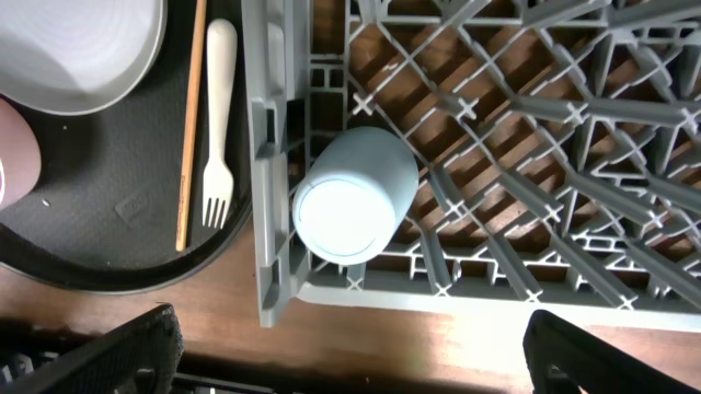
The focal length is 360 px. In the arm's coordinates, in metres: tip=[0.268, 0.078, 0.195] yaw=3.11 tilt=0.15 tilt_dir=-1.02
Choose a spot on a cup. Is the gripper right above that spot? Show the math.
Cup: pixel (356, 192)
Going straight down, the gripper lands at: (363, 210)
Gap right in the image ≈ -0.003 m
Gap up in the image ≈ 0.010 m
Image right, in the arm's axes = (cos(yaw), sin(yaw)) = (cos(3.11), sin(3.11)) = (-1.000, 0.032)
Image up, in the arm's axes = (-sin(yaw), cos(yaw)) = (-0.032, -1.000)
Move = gap right * image right + gap up * image up = -0.003 * (-1.000, 0.032) + 0.010 * (-0.032, -1.000) = (0.003, -0.010) m
Target = tip + move = (0.268, 0.078) + (0.003, -0.010) = (0.271, 0.068) m
Distance to move = sqrt(0.003^2 + (-0.010)^2) = 0.010 m
Lined up (within 0.02 m)? 0.010 < 0.02, so yes
